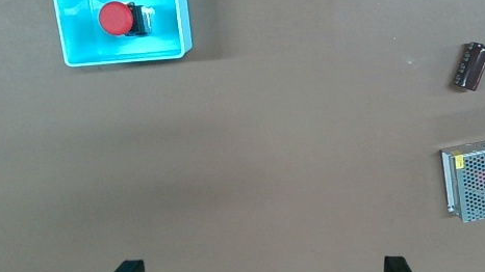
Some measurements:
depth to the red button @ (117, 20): 46.2 centimeters.
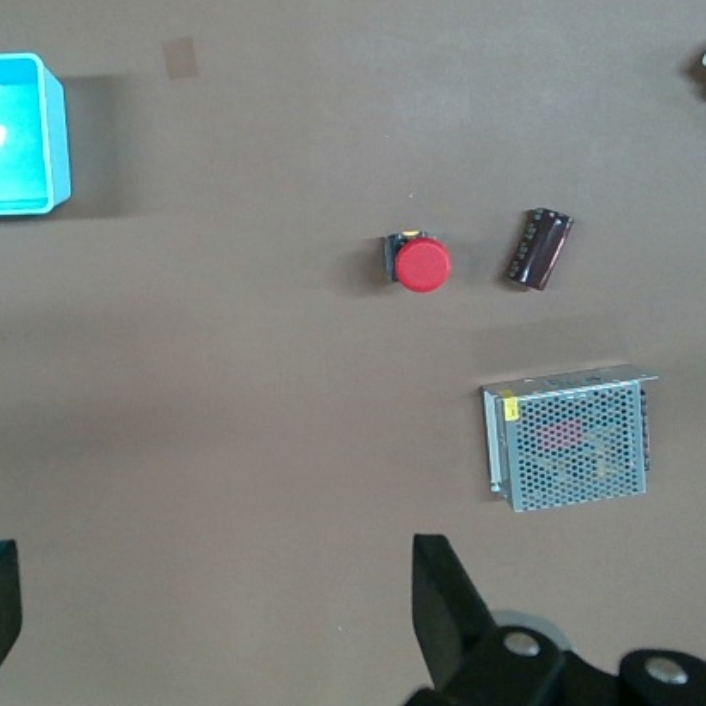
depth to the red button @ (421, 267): 47.1 centimeters.
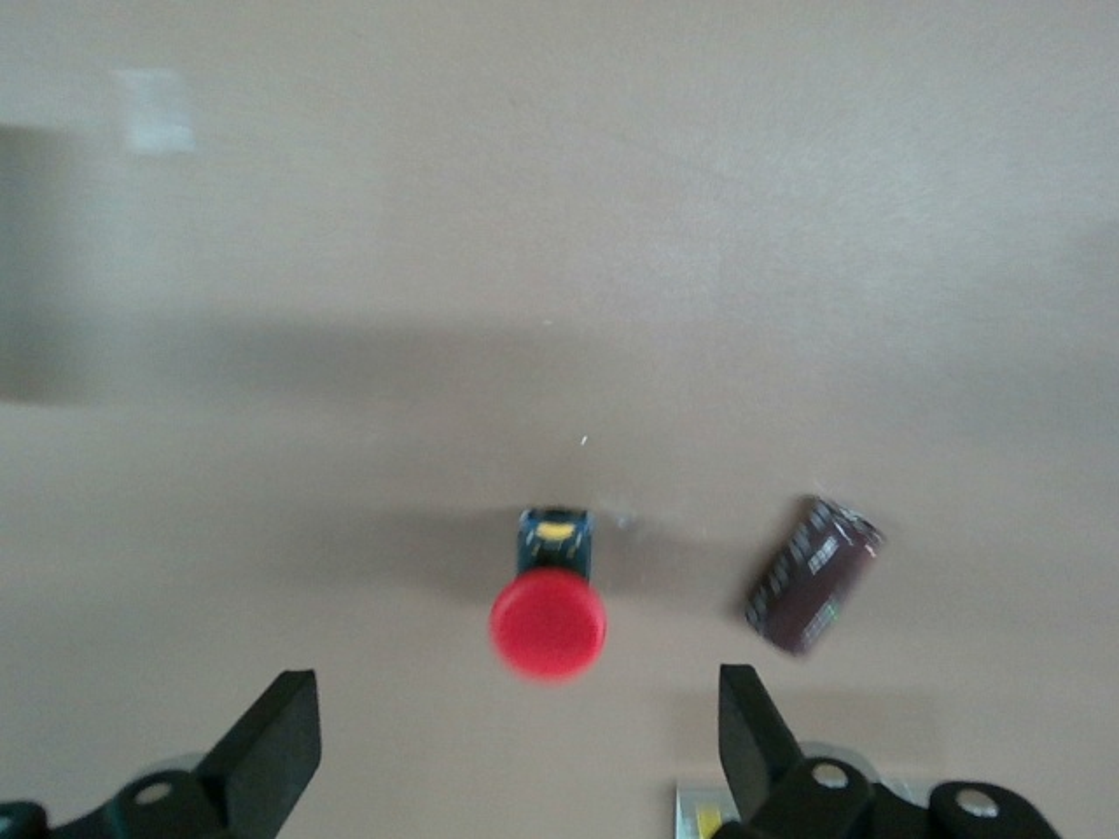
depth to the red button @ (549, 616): 22.7 centimeters.
